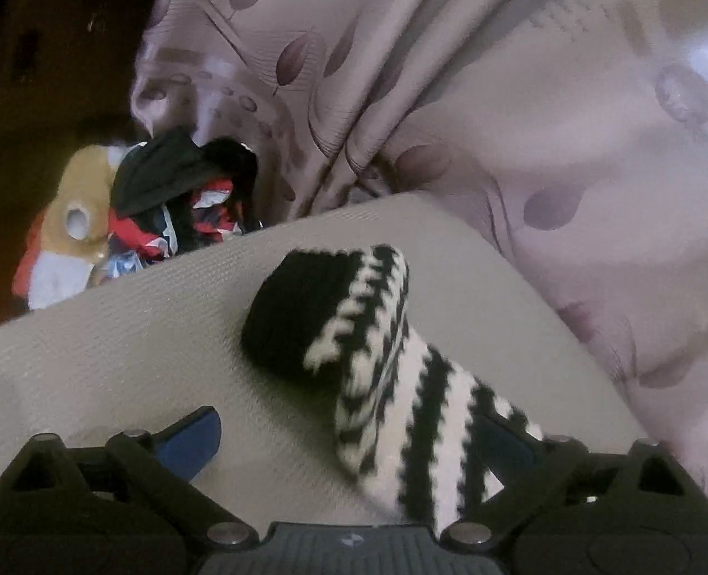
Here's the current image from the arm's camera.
1. Need depth of the spot at pixel (315, 440) from the camera. Use inches. Answer in a sentence.
The spot at pixel (315, 440) is at a depth of 7.7 inches.
2. Along the viewing direction, how far away is the spot at pixel (518, 268)? Use inches. Answer in a sentence.
The distance from the camera to the spot at pixel (518, 268) is 19.2 inches.
3. Please give distance of the spot at pixel (518, 268) from the spot at pixel (92, 409). Use inches. Answer in a sentence.
distance from the spot at pixel (518, 268) to the spot at pixel (92, 409) is roughly 18.6 inches
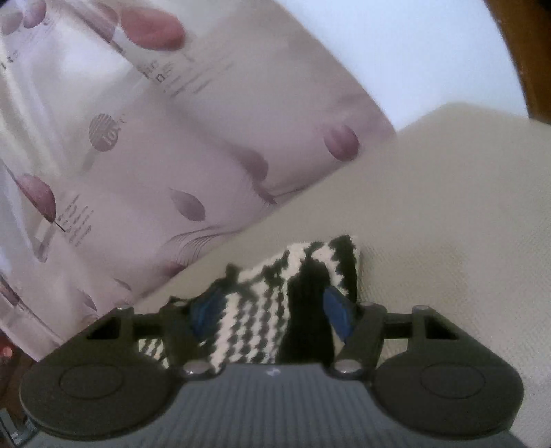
4. Need depth of the spot at pixel (373, 145) from the camera. Use inches. Answer in a sentence.
The spot at pixel (373, 145) is at a depth of 13.9 inches.
5. Along the viewing direction, how far away is the spot at pixel (440, 387)? Use inches. Answer in a sentence.
The distance from the camera to the spot at pixel (440, 387) is 1.7 inches.
6. Please give distance of the spot at pixel (406, 138) from the spot at pixel (165, 435). Use inches. Answer in a sentence.
distance from the spot at pixel (406, 138) to the spot at pixel (165, 435) is roughly 14.8 inches
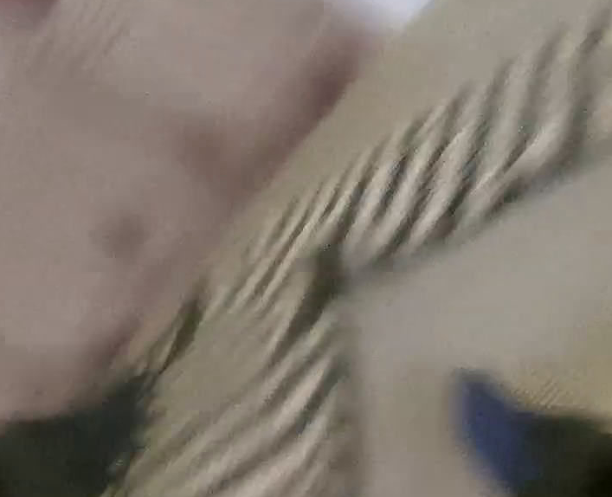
7. Need depth of the spot at pixel (183, 125) from the camera. Use inches. Answer in a sentence.
The spot at pixel (183, 125) is at a depth of 29.4 inches.
8. Along the viewing direction, how far away is the spot at pixel (237, 49)? Use inches. Answer in a sentence.
The distance from the camera to the spot at pixel (237, 49) is 28.1 inches.
9. Please give distance of the spot at pixel (561, 311) from the spot at pixel (166, 252). Use inches. Answer in a sentence.
distance from the spot at pixel (561, 311) to the spot at pixel (166, 252) is roughly 24.6 inches
